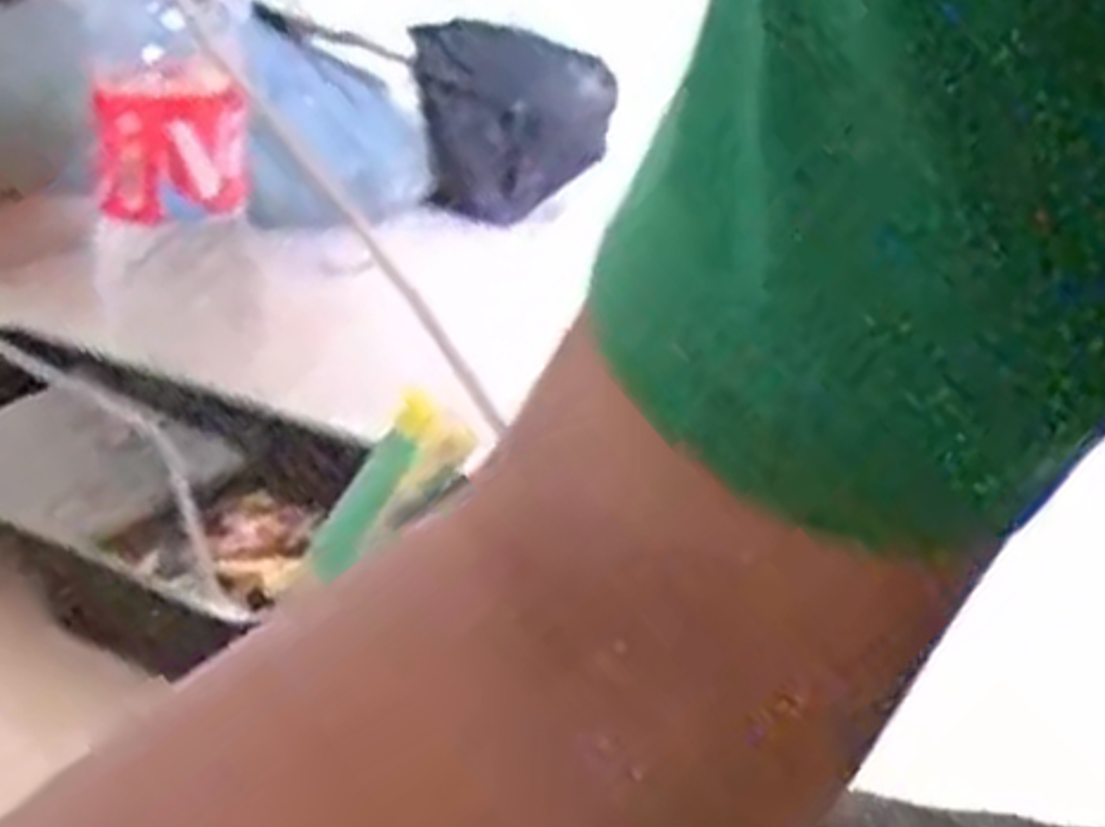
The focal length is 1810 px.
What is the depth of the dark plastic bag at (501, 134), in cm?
132.1
